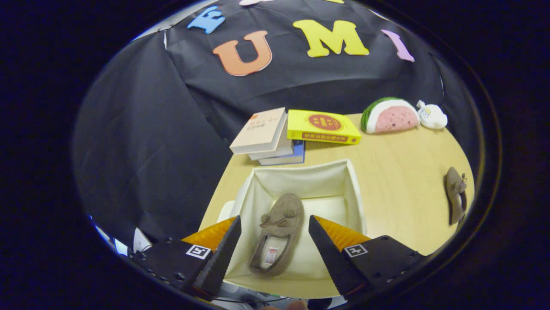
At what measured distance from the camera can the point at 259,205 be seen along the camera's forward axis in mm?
275

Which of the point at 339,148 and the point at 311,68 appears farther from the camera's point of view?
the point at 311,68

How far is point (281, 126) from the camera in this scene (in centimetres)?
48.8

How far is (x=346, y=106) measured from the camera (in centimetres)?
66.2

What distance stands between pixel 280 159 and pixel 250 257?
356 millimetres

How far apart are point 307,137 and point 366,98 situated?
0.535m

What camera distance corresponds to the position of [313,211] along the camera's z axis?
0.953 feet

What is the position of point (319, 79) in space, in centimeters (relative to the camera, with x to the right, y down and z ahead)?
(21.2, -46.3, 58.7)

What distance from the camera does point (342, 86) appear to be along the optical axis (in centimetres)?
58.5

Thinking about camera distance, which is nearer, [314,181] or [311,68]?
[314,181]

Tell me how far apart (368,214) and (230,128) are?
0.891m

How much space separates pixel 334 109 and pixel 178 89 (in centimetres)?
94.5

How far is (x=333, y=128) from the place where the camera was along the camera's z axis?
0.440 m

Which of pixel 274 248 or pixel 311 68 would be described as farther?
pixel 311 68

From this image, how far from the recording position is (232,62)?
0.561 meters

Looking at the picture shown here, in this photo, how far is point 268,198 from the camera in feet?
1.033

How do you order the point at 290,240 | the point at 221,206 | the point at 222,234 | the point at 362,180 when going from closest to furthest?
1. the point at 222,234
2. the point at 290,240
3. the point at 362,180
4. the point at 221,206

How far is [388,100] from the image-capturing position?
370mm

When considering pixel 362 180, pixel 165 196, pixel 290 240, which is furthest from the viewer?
pixel 165 196

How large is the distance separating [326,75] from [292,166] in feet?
1.862

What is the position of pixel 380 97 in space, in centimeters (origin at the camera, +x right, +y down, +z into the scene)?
(59.1, -40.1, 56.1)

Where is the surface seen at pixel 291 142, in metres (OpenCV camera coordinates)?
(0.041, -0.054, 0.445)

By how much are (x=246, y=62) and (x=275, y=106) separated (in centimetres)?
35.6
